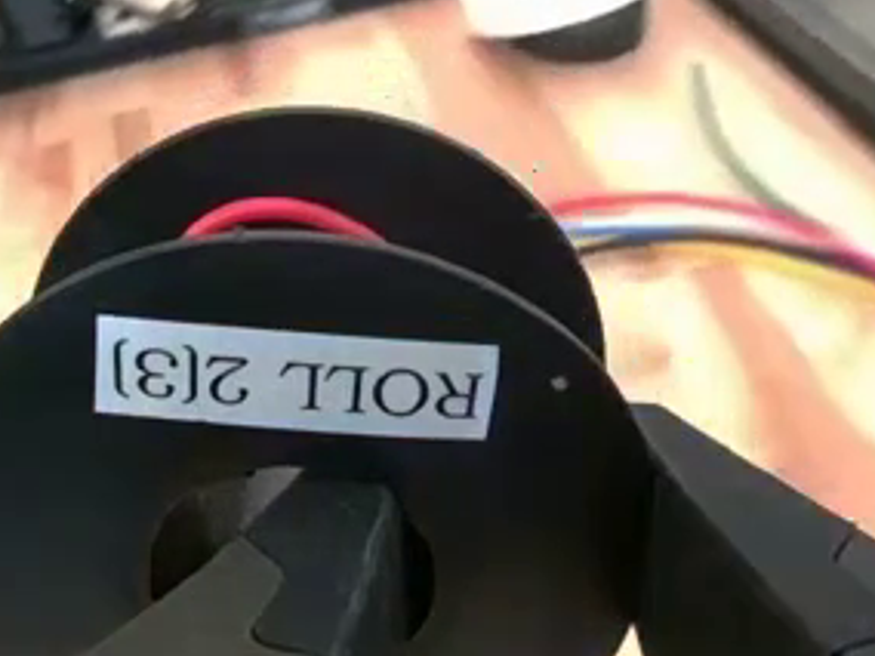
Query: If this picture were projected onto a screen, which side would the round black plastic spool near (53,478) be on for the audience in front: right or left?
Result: left
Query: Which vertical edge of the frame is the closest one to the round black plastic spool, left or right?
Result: left
